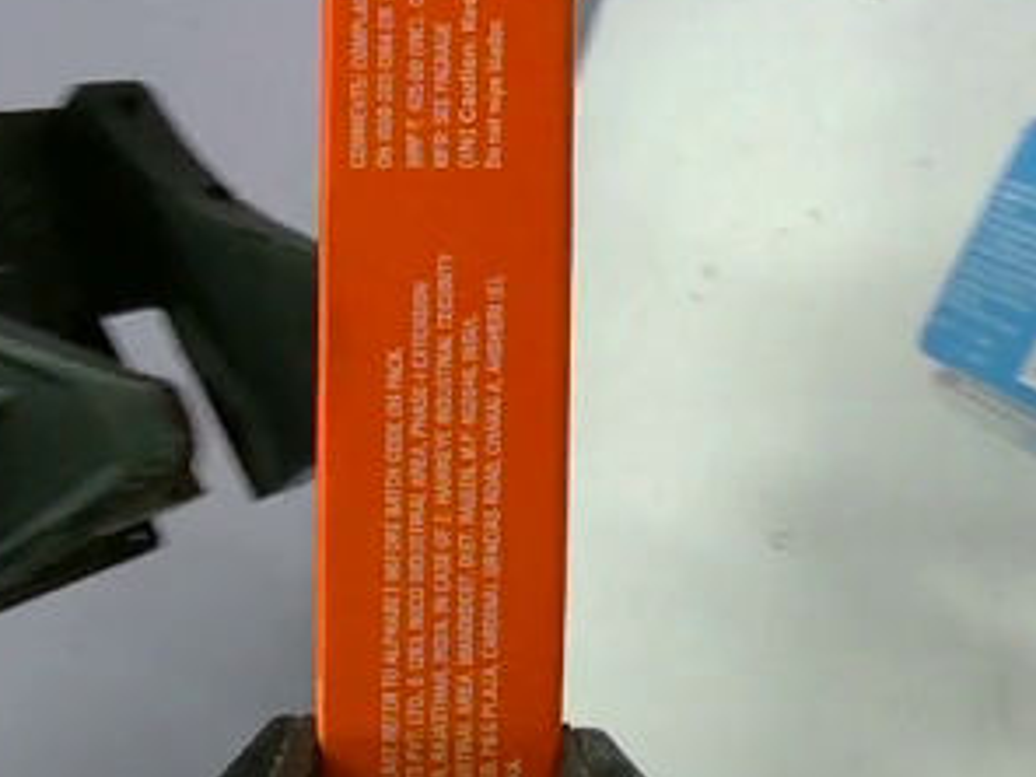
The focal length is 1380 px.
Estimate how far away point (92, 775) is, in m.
0.727
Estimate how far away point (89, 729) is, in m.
0.721
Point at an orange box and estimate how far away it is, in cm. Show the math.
Position in the image: (446, 117)
Edge pixels: (321, 410), (569, 414)
Apparent size = √((569 − 321)² + (414 − 410)²) = 248 px
Actual size ≈ 2.4 cm
Depth = focal length × actual size ÷ apparent size = 1380 × 2.4 ÷ 248 = 13.4 cm
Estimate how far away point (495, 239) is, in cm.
13.1
